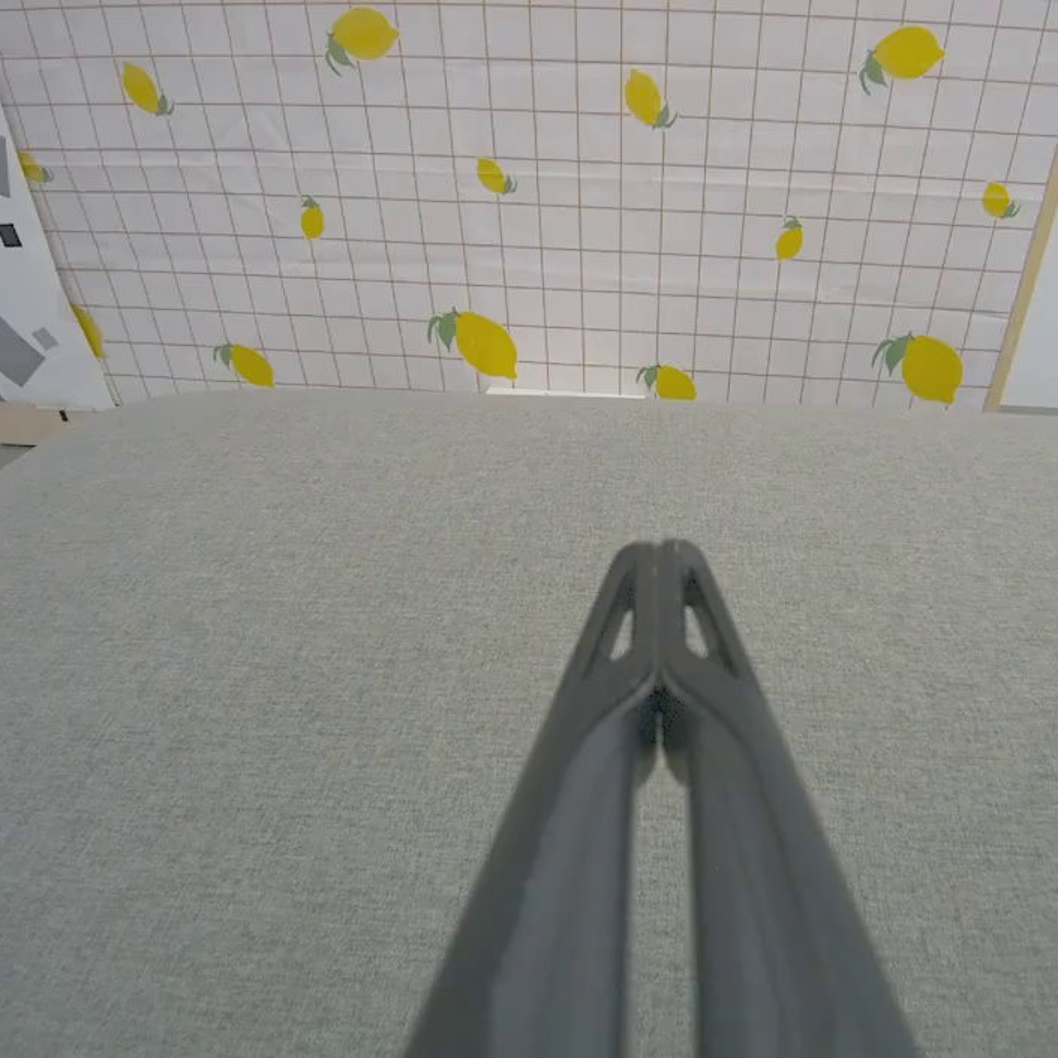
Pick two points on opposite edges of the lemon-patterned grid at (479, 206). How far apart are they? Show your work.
Physical size ≈ 125.6 cm
Opposite edges: (39, 206), (1040, 206)
Size in pixels = 1040 - 39 = 1001 px
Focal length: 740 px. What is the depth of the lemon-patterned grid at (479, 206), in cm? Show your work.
Depth = focal length * physical size / size in pixels = 740 * 125.6 / 1001 = 92.9 cm
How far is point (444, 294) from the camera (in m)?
0.968
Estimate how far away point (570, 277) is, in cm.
94.4
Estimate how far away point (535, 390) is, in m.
1.034
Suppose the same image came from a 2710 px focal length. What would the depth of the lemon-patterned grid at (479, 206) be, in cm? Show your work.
Depth = focal length * physical size / size in pixels = 2710 * 125.6 / 1001 = 340.0 cm
